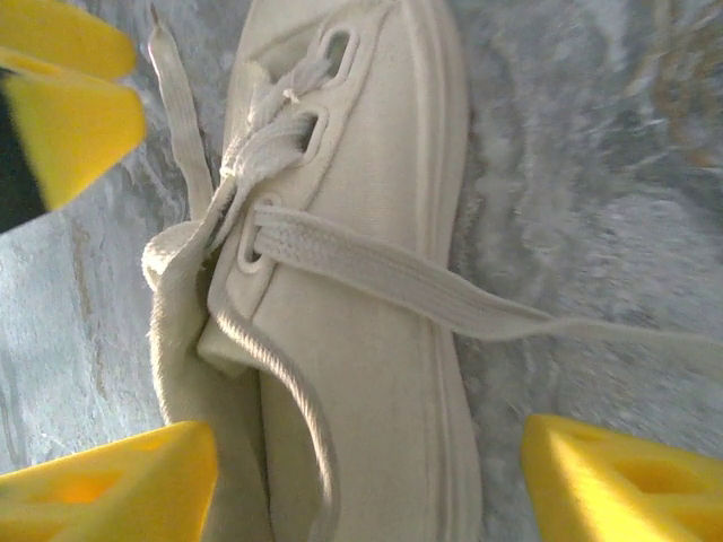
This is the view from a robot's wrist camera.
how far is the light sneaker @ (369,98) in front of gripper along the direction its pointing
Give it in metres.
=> 0.072 metres
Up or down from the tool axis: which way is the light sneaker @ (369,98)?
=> up
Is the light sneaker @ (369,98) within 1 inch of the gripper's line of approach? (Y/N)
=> N
